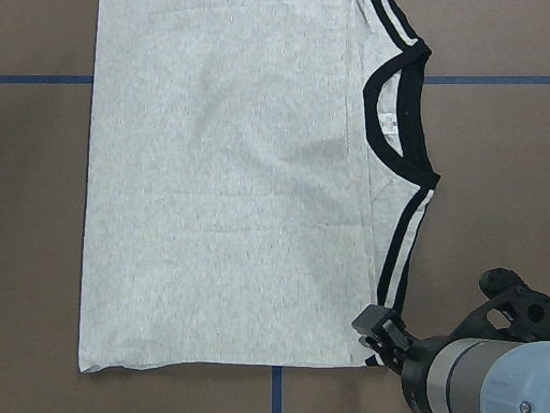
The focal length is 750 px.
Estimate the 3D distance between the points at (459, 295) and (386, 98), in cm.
24.2
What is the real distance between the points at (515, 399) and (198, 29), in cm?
61.7
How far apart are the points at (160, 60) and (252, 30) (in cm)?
11.7
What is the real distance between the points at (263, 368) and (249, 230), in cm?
14.8
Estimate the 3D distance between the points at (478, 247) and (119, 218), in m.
0.40
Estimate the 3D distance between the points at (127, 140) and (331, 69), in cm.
25.3
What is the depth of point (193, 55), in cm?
90.2
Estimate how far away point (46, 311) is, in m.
0.80
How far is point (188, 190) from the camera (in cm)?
84.3
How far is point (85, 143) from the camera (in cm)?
86.3
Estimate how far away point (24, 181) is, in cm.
85.3
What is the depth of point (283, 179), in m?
0.84
